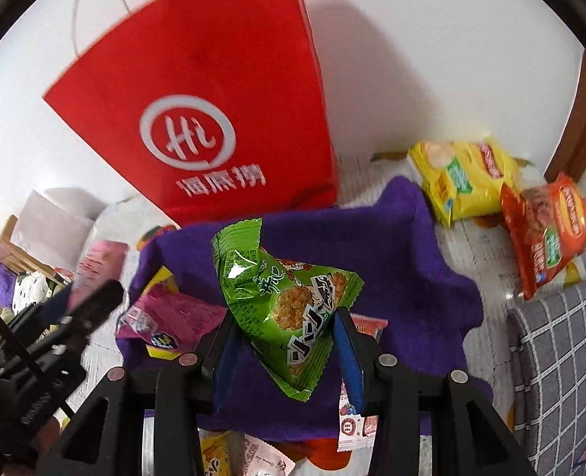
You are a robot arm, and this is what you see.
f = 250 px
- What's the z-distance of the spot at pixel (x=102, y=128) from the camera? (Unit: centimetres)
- 15.6 cm
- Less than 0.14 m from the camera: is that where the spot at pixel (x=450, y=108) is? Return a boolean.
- False
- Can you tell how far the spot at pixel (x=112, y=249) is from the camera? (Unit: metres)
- 0.135 m
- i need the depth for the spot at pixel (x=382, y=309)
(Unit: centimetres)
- 21.6 cm
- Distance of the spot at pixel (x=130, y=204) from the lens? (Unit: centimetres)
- 41.3 cm
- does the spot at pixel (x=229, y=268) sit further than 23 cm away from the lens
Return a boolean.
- False
